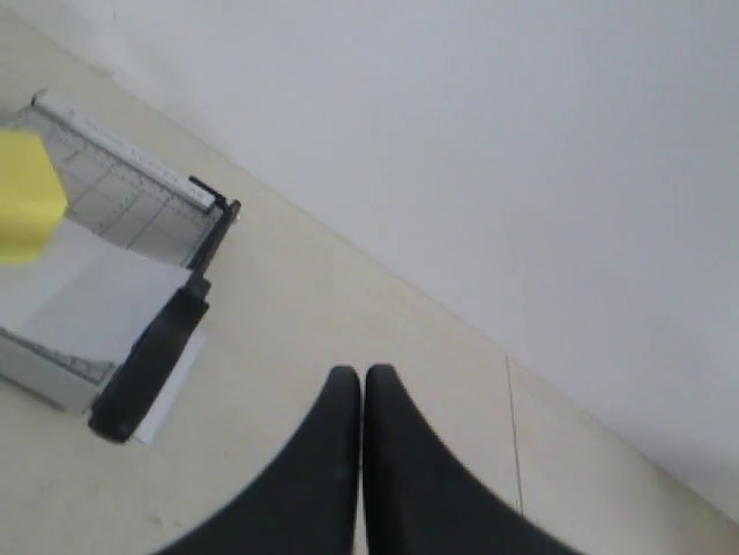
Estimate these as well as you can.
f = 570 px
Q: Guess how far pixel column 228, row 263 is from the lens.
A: 53.7 centimeters
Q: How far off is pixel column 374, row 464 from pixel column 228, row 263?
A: 46.5 centimeters
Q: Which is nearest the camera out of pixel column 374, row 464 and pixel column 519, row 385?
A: pixel column 374, row 464
